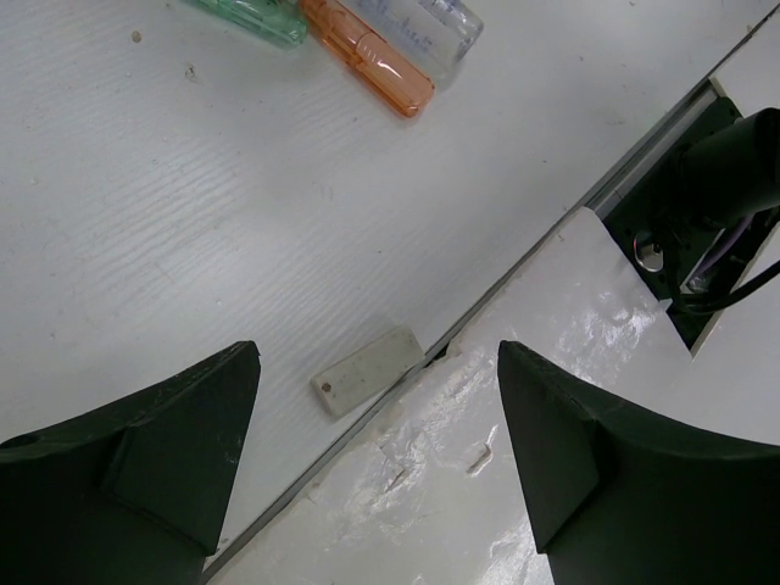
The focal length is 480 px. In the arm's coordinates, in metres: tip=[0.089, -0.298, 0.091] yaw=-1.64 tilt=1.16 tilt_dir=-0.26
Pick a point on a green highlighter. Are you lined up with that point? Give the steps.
Green highlighter: at (277, 21)
Where the gripper would land if lowered vertically: (314, 372)
Offset right in the image: about -0.027 m
Offset up in the image: about 0.176 m
Image right, in the arm's axes = (cos(yaw), sin(yaw)) = (cos(-1.64), sin(-1.64)) = (-0.069, -0.998)
Image up, in the arm's axes = (-sin(yaw), cos(yaw)) = (0.998, -0.069)
Move = offset right * image right + offset up * image up = -0.027 * (-0.069, -0.998) + 0.176 * (0.998, -0.069) = (0.178, 0.015) m
Target = tip + move = (0.089, -0.298) + (0.178, 0.015) = (0.267, -0.283) m
Length of the move = sqrt(0.178^2 + 0.015^2) = 0.179 m
Lined up (within 0.02 m)? 0.179 >= 0.02, so no
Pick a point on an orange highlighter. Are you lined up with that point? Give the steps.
Orange highlighter: at (391, 76)
Where the gripper would land if lowered vertically: (314, 372)
Offset right in the image: about 0.035 m
Offset up in the image: about 0.161 m
Image right, in the arm's axes = (cos(yaw), sin(yaw)) = (cos(-1.64), sin(-1.64)) = (-0.069, -0.998)
Image up, in the arm's axes = (-sin(yaw), cos(yaw)) = (0.998, -0.069)
Move = offset right * image right + offset up * image up = 0.035 * (-0.069, -0.998) + 0.161 * (0.998, -0.069) = (0.158, -0.046) m
Target = tip + move = (0.089, -0.298) + (0.158, -0.046) = (0.247, -0.344) m
Length of the move = sqrt(0.158^2 + (-0.046)^2) = 0.165 m
Lined up (within 0.02 m)? 0.165 >= 0.02, so no
